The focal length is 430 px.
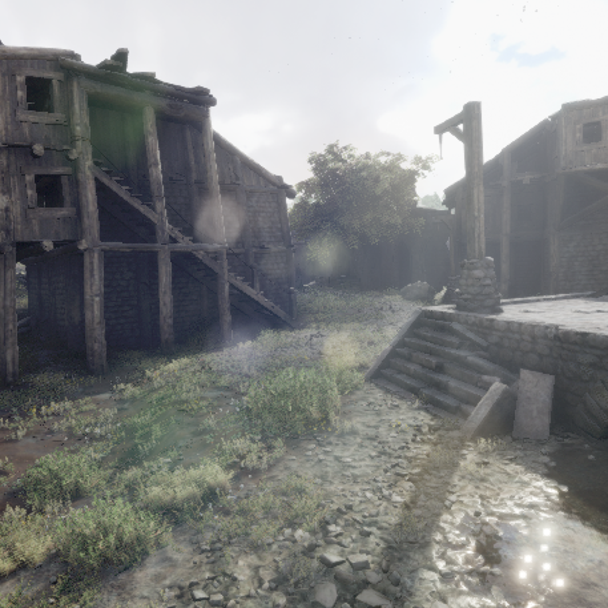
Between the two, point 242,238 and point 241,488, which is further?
point 242,238

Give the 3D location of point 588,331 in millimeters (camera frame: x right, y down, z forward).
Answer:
(4249, 410, 6556)

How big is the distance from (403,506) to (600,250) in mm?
22327

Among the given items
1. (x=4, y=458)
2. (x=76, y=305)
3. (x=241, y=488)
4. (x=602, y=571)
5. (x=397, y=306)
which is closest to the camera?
(x=602, y=571)

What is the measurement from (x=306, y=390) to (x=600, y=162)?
19.3m

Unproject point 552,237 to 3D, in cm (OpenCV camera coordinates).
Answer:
(1279, -346, 2242)

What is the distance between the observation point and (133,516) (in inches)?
190

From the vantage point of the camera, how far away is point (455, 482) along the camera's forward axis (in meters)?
5.56

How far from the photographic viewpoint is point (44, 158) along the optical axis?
12.3 meters

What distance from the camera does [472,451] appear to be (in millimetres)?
6392

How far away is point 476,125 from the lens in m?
9.76

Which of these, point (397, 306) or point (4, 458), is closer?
point (4, 458)

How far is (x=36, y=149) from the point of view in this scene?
38.7 feet

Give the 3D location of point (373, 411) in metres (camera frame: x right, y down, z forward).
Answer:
(1.30, 2.05, 8.23)

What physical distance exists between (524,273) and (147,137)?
77.8 feet

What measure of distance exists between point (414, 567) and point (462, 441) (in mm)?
3071

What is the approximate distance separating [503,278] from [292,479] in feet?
70.5

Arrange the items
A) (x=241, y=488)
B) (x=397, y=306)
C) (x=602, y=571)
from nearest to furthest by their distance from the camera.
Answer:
(x=602, y=571), (x=241, y=488), (x=397, y=306)

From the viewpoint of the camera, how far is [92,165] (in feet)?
42.8

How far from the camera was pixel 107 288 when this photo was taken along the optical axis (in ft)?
50.5

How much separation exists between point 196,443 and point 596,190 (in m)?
23.2

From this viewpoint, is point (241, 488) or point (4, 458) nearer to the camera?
point (241, 488)

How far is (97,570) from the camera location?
408cm
